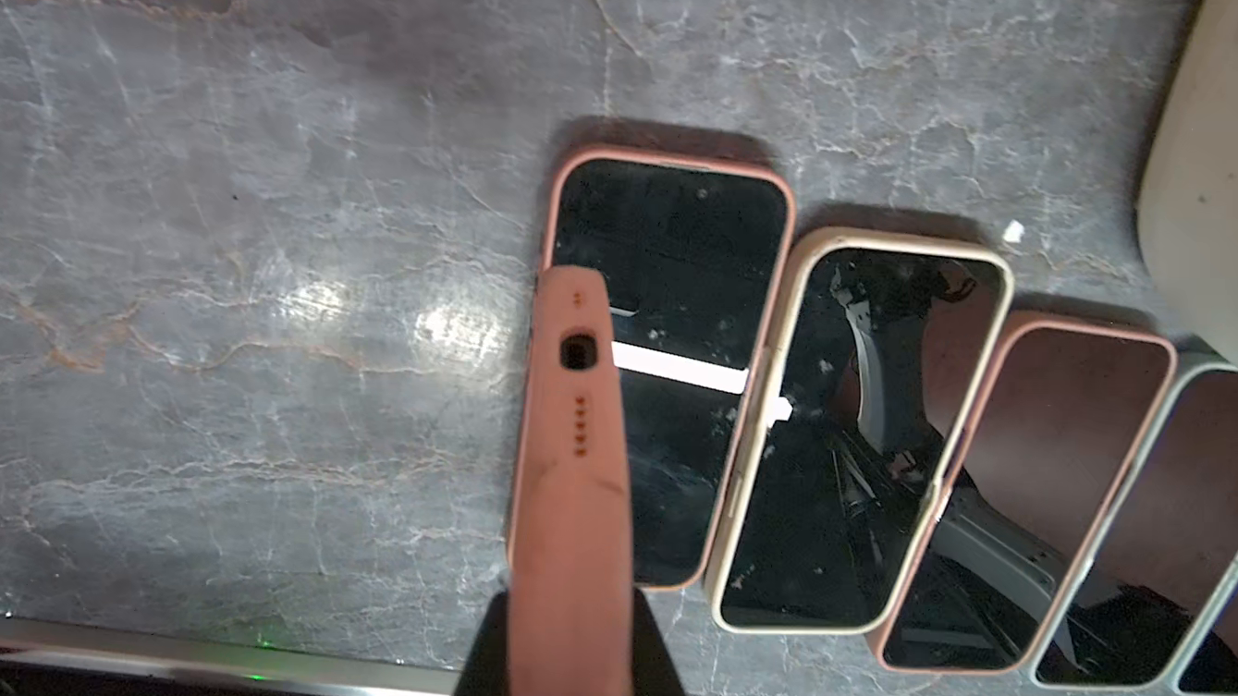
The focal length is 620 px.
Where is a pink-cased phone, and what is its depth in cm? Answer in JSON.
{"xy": [571, 596], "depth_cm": 6.2}
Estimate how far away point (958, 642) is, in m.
0.259
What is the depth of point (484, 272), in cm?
19.5
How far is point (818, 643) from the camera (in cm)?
26.5
